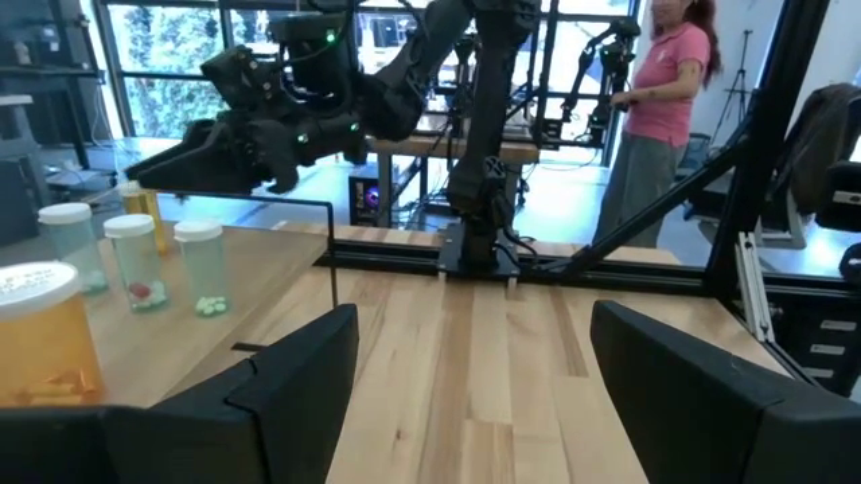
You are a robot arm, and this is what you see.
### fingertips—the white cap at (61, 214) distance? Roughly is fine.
309 mm

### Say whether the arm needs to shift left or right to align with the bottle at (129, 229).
left

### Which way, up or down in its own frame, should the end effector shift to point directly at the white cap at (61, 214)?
down

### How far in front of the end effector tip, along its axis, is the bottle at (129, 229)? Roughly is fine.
158 mm

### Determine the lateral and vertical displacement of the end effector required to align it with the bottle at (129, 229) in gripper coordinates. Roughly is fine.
200 mm left, 26 mm down

